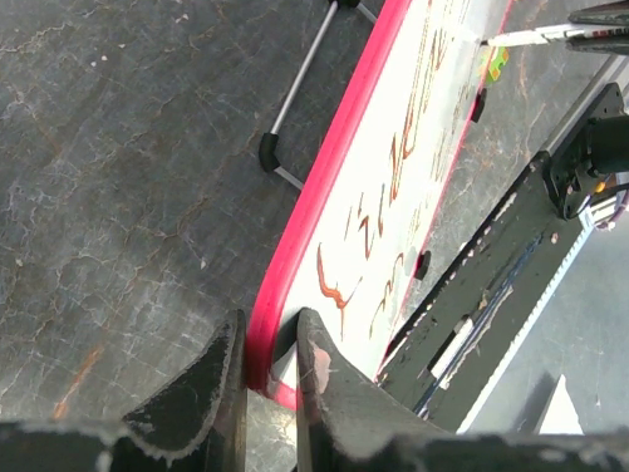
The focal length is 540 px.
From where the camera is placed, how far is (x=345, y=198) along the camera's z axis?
0.467 ft

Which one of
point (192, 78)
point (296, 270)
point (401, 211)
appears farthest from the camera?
point (192, 78)

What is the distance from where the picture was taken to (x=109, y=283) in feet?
0.984

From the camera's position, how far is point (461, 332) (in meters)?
0.502

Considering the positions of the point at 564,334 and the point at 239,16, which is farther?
the point at 564,334

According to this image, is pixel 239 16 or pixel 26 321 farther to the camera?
pixel 239 16

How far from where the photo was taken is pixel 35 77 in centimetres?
27.6

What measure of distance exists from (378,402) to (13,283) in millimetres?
246

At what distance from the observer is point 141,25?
31.3 centimetres

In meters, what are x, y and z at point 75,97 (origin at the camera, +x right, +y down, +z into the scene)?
(-0.130, -0.076, 0.289)

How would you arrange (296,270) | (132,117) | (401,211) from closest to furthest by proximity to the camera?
(296,270), (401,211), (132,117)

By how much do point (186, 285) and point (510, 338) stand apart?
35.8 cm

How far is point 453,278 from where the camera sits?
49.6 centimetres

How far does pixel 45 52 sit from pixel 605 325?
67.5cm

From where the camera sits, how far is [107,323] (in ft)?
0.980

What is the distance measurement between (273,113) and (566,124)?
40.1 centimetres

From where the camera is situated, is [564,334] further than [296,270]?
Yes

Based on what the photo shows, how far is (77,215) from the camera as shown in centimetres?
28.9

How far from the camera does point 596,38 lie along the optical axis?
1.136 ft

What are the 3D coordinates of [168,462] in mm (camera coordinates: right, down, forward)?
(-11, 17, 40)

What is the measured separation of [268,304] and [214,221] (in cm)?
22.9

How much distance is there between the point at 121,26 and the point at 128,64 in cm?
2.1

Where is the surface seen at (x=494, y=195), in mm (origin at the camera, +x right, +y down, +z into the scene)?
(172, -39, 537)
